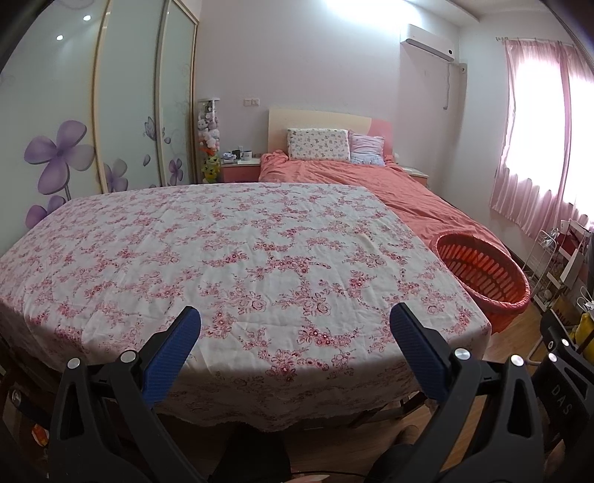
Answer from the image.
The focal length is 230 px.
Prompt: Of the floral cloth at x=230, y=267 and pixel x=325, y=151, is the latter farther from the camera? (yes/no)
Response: Yes.

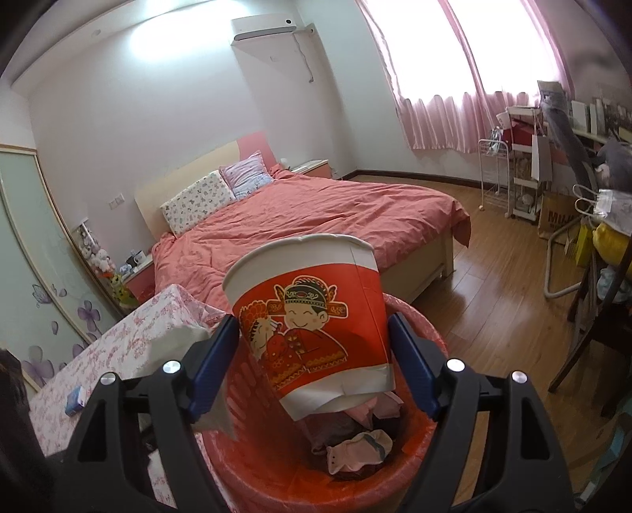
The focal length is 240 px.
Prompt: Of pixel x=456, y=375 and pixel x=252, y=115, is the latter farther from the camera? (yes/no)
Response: Yes.

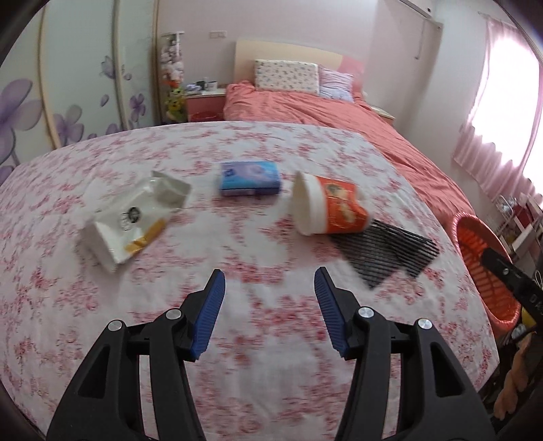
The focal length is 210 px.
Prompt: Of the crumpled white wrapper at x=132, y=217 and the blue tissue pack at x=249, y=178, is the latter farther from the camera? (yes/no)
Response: Yes.

